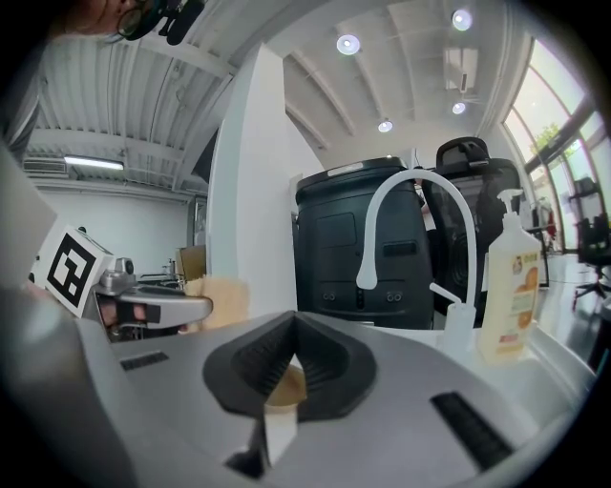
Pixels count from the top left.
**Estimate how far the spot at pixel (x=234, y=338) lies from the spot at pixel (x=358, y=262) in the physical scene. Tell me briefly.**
Somewhere around 48.7 centimetres.

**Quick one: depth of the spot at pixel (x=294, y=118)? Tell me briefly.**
Estimated at 424.2 centimetres.

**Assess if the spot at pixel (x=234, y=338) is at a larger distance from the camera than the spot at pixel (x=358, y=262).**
no

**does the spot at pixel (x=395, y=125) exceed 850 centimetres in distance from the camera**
no

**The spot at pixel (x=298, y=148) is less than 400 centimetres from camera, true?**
yes

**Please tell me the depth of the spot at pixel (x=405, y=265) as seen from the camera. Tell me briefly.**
Depth: 41.6 centimetres.

